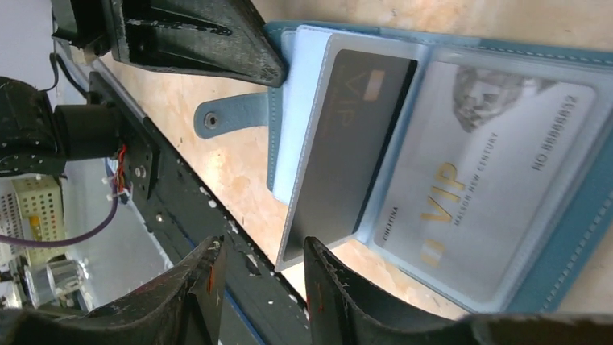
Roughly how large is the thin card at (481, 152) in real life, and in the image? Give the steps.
Actual size ≈ 9.1 cm
Edges: (430, 275), (515, 74)
Size in the image = √((515 - 430)² + (275 - 74)²) = 218 px
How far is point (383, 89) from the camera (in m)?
0.141
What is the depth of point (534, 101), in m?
0.122
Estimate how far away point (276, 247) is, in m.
0.247
